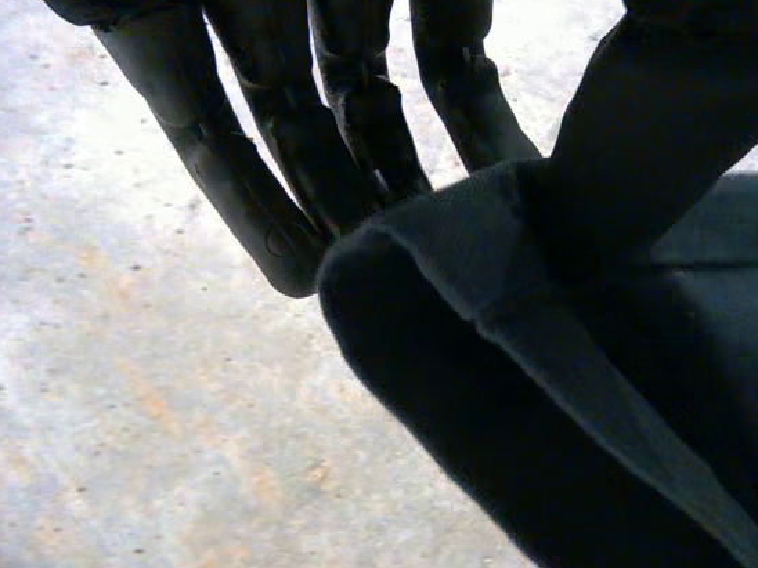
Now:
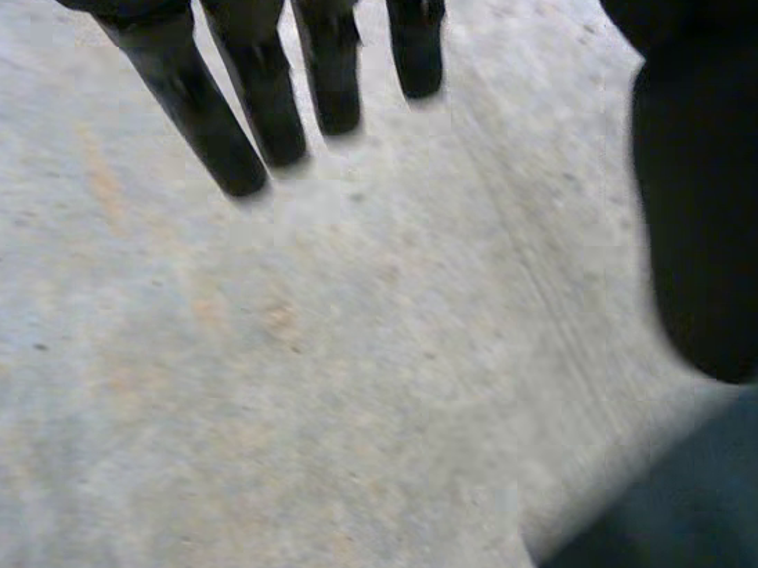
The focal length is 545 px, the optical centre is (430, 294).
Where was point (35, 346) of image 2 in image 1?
[134, 551]
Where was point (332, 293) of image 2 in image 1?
[355, 442]
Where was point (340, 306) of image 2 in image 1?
[364, 451]
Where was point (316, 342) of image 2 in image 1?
[352, 485]
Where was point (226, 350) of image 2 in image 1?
[285, 511]
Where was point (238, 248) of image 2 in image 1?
[272, 426]
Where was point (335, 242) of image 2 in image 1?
[346, 400]
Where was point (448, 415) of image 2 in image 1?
[468, 514]
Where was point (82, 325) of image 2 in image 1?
[167, 524]
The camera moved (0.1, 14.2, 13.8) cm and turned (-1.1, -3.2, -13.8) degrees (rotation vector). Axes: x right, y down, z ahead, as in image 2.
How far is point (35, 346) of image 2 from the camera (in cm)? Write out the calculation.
In image 1: (134, 551)
Lens distortion: small
With the camera's turn undone = (134, 551) rotated by (1.1, 3.2, 13.8) degrees = (125, 460)
Disparity in y = 460 - 346 = 114 px
Pixels from centre = 460 - 294 = 166 px
Depth = (focal length * move down - pixels from centre * move ahead) / disparity = (545 * 14.2 - 166 * 13.8) / 114 = (7739 - 2290.8) / 114 = 5448.2 / 114 = 47.8 cm
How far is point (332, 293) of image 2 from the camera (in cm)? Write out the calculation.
In image 1: (355, 442)
Lens distortion: small
With the camera's turn undone = (355, 442) rotated by (1.1, 3.2, 13.8) degrees = (354, 412)
Disparity in y = 412 - 293 = 119 px
Pixels from centre = 412 - 294 = 118 px
Depth = (focal length * move down - pixels from centre * move ahead) / disparity = (545 * 14.2 - 118 * 13.8) / 119 = (7739 - 1628.4) / 119 = 6110.6 / 119 = 51.3 cm
